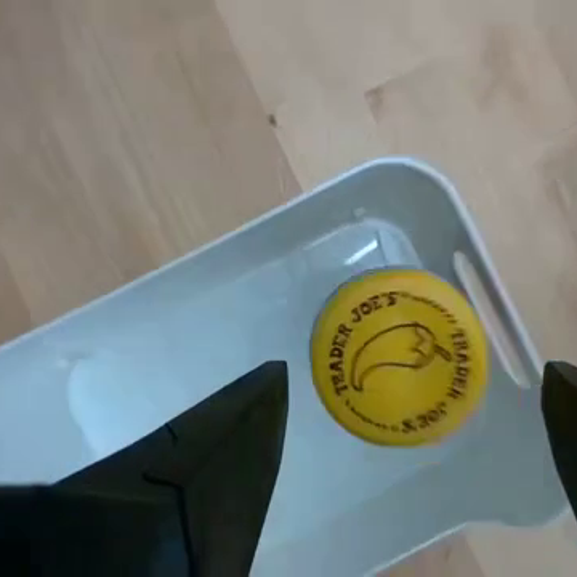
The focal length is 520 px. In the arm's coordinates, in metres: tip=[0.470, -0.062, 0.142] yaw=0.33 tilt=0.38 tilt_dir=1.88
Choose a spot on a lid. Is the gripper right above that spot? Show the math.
Lid: pixel (398, 338)
Where the gripper would land: (406, 365)
Gap right in the picture ≈ -0.002 m
Gap up in the picture ≈ 0.007 m
Picture right, in the arm's axes = (cos(yaw), sin(yaw)) = (cos(0.33), sin(0.33)) = (0.946, 0.324)
Picture up, in the arm's axes = (-sin(yaw), cos(yaw)) = (-0.324, 0.946)
Move = gap right * picture right + gap up * picture up = -0.002 * (0.946, 0.324) + 0.007 * (-0.324, 0.946) = (-0.004, 0.006) m
Target = tip + move = (0.470, -0.062) + (-0.004, 0.006) = (0.466, -0.056) m
Distance to move = sqrt((-0.004)^2 + 0.006^2) = 0.007 m
Lined up (within 0.02 m)? 0.007 < 0.02, so yes
